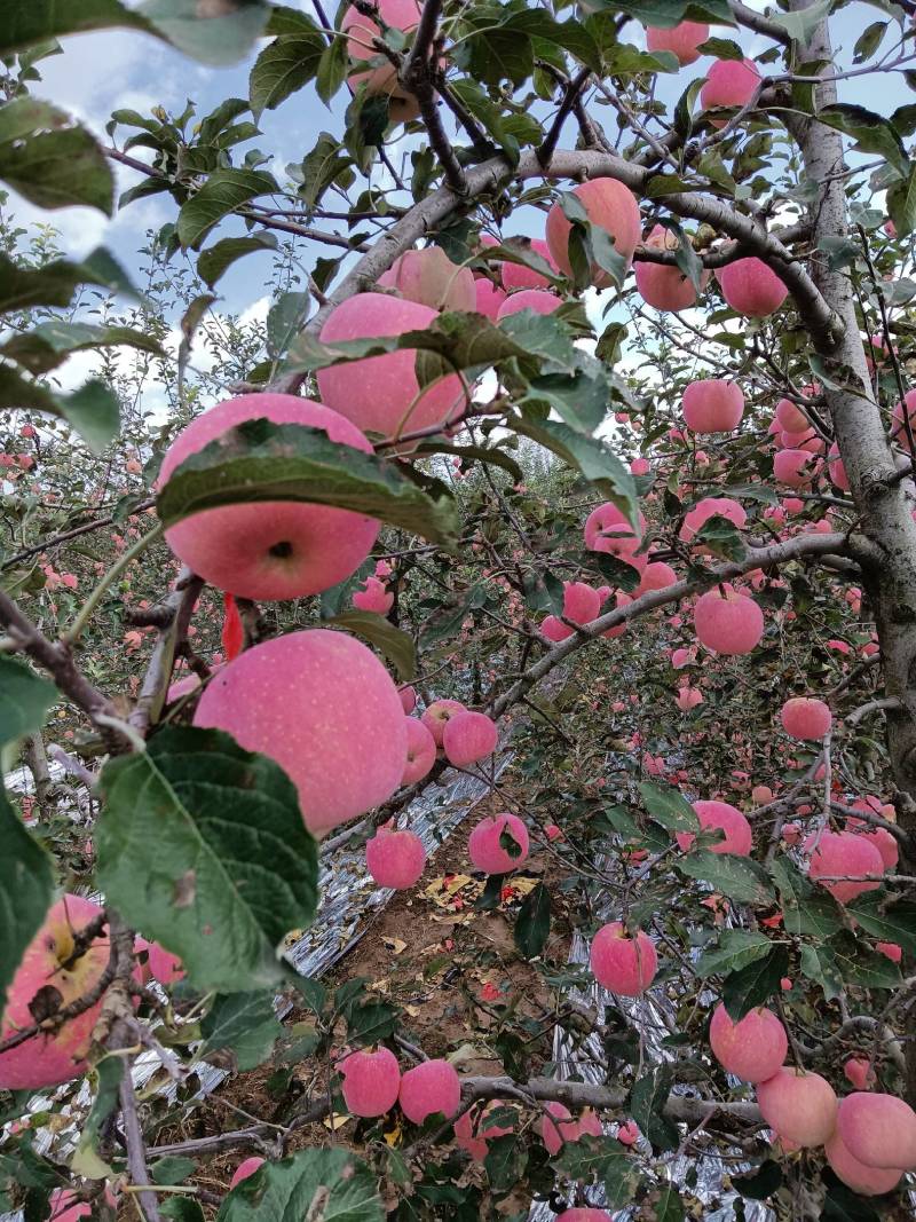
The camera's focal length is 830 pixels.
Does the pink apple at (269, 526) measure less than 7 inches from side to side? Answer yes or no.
Yes.
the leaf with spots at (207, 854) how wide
2.7 inches.
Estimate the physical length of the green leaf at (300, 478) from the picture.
3.6 inches.
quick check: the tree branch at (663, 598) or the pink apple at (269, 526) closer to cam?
The pink apple.
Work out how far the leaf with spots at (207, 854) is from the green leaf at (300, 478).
5.0 inches.
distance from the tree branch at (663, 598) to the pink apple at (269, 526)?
19.8 inches.
